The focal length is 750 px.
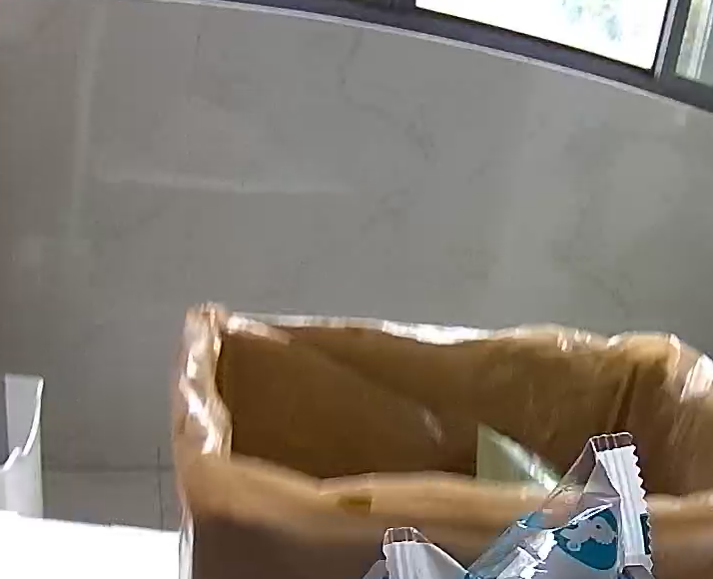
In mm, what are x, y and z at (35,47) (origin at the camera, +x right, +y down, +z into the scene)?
(-632, -478, 1302)

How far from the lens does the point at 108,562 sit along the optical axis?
1.667ft

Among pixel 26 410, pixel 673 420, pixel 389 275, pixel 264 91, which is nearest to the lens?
pixel 673 420

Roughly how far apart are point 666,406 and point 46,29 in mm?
1319

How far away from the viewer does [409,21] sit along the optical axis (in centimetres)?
155.7

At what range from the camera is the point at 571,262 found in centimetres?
170.2

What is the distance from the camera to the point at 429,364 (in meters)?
0.427

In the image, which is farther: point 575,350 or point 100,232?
point 100,232

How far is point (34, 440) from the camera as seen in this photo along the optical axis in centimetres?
99.0

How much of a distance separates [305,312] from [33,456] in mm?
714

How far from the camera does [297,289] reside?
1.567 metres

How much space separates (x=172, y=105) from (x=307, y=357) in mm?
1120

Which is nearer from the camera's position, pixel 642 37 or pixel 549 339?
pixel 549 339

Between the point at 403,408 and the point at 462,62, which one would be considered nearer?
the point at 403,408

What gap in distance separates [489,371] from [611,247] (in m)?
1.388

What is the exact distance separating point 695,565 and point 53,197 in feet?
4.554

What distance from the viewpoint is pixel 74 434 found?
60.40 inches

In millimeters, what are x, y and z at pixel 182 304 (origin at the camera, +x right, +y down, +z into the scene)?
(-361, 24, 1519)

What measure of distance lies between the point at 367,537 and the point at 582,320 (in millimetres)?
1624

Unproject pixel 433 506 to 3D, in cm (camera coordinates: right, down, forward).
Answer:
(2.4, 6.9, 22.9)

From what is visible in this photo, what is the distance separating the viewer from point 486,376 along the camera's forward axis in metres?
0.435

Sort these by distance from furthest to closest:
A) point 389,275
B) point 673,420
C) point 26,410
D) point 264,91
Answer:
point 389,275, point 264,91, point 26,410, point 673,420

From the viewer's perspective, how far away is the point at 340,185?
1.525m
